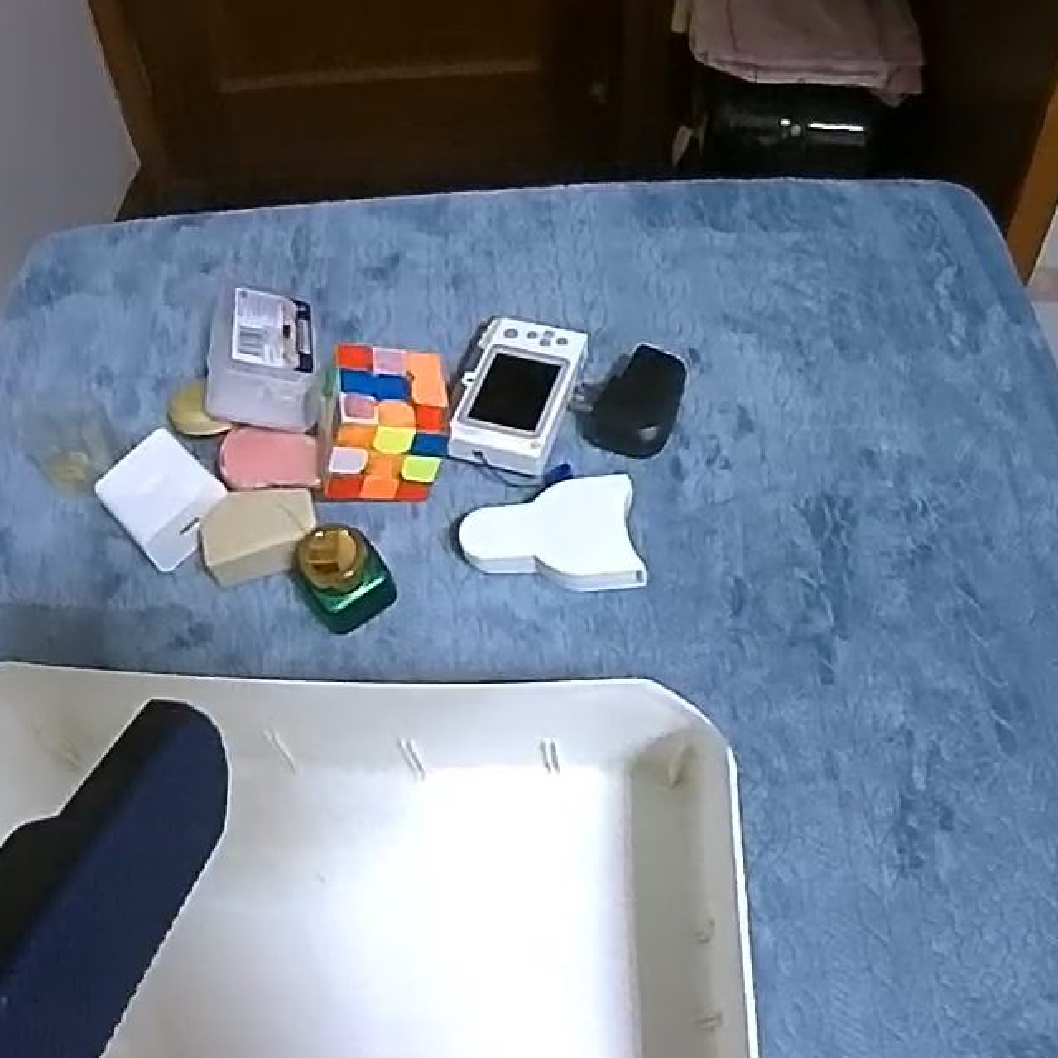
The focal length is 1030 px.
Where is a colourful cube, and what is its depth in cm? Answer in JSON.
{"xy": [384, 396], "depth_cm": 47.4}
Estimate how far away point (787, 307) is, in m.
0.595
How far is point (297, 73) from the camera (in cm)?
150.6
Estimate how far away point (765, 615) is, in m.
0.473
